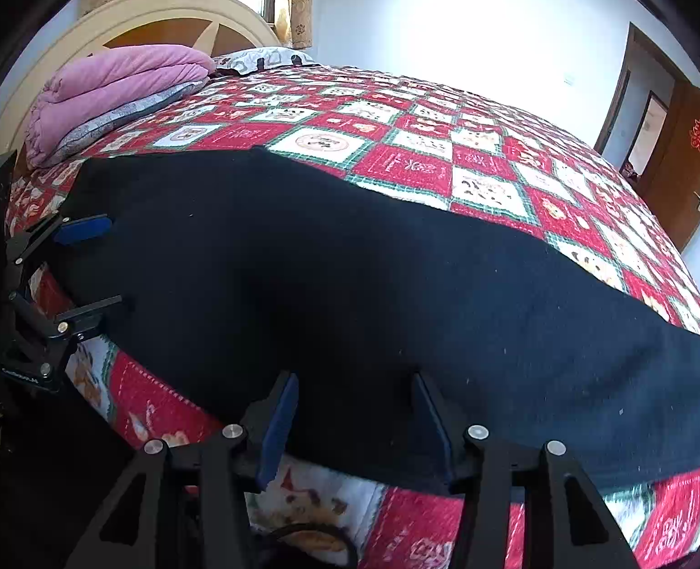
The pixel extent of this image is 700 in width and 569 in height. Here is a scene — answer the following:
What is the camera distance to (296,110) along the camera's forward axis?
1.100 ft

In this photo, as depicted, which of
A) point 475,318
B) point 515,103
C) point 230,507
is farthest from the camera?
point 515,103

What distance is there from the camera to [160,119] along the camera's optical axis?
0.355 metres

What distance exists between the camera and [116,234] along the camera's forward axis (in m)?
0.145

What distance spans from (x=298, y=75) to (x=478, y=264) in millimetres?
842

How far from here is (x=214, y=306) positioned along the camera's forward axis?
0.120 m

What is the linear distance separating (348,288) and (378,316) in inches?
0.73

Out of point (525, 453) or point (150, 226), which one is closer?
point (525, 453)

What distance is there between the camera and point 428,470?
0.085 meters

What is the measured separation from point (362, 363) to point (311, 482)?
5.1cm

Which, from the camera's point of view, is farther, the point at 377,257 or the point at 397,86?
the point at 397,86

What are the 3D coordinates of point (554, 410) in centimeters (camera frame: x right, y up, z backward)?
(9.4, -5.6, -9.3)

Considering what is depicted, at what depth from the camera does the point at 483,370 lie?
10.7cm

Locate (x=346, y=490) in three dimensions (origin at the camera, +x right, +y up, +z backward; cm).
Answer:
(-0.1, -7.3, -8.0)

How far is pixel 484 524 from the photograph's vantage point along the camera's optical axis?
0.037 metres

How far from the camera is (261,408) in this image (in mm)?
80

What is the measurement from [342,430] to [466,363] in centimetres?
5.8
